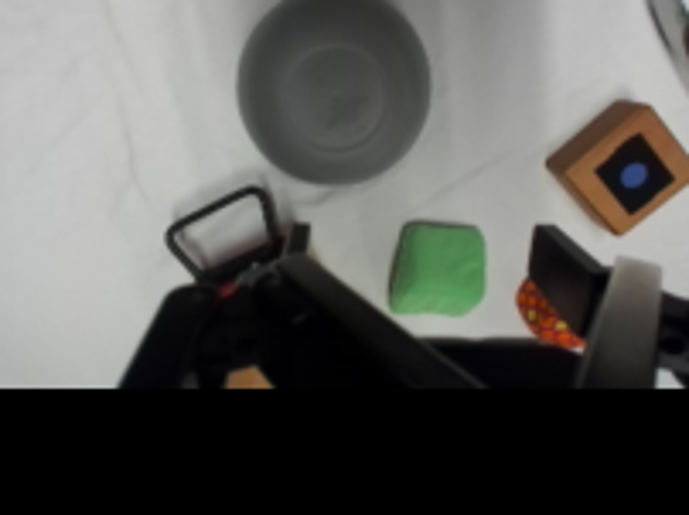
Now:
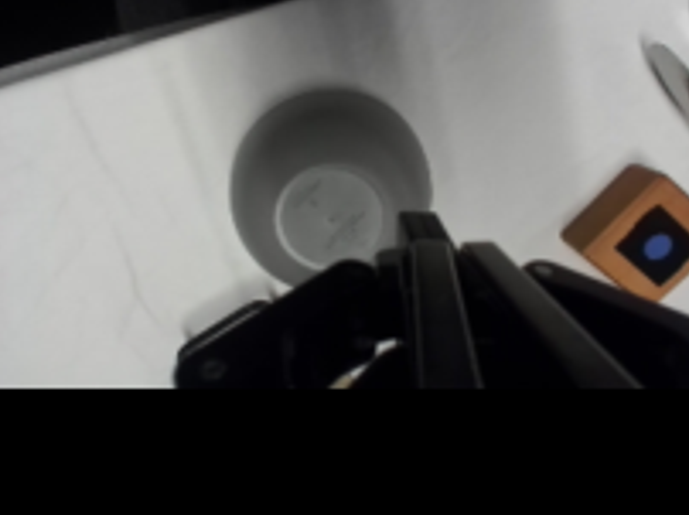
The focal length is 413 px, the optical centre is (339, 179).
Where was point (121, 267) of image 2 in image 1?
[121, 144]
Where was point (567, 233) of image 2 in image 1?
[553, 160]
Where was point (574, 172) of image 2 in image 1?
[565, 101]
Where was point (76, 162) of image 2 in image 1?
[90, 29]
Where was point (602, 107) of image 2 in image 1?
[598, 39]
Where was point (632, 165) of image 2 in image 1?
[619, 100]
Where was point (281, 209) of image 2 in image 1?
[287, 84]
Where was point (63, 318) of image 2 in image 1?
[57, 190]
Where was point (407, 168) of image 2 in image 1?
[411, 65]
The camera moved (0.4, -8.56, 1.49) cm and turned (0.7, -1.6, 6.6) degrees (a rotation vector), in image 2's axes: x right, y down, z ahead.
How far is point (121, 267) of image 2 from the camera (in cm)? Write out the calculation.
Match in image 1: (121, 144)
Lens distortion: small
Without the rotation = (121, 144) rotated by (-0.7, 1.6, -6.6) degrees = (133, 174)
Shift in y = 174 - 267 = -93 px
Pixels from centre = 174 - 179 = -5 px
Depth = (focal length * move down - pixels from centre * move ahead) / shift = (413 * (-8.56) - (-5) * 1.49) / (-93) = (-3535.28 - (-7.45)) / (-93) = -3527.83 / (-93) = 37.9 cm
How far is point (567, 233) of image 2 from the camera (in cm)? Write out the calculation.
Match in image 1: (553, 160)
Lens distortion: small
Without the rotation = (553, 160) rotated by (-0.7, 1.6, -6.6) degrees = (564, 139)
Shift in y = 139 - 233 = -94 px
Pixels from centre = 139 - 179 = -40 px
Depth = (focal length * move down - pixels from centre * move ahead) / shift = (413 * (-8.56) - (-40) * 1.49) / (-94) = (-3535.28 - (-59.6)) / (-94) = -3475.68 / (-94) = 37.0 cm
